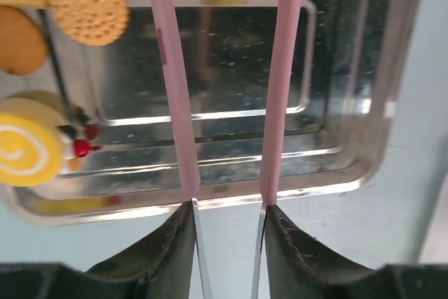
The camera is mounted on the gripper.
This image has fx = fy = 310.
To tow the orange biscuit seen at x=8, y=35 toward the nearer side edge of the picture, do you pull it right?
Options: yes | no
no

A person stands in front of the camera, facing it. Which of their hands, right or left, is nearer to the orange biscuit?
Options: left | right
right

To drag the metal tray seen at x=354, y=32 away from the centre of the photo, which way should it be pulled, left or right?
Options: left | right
right

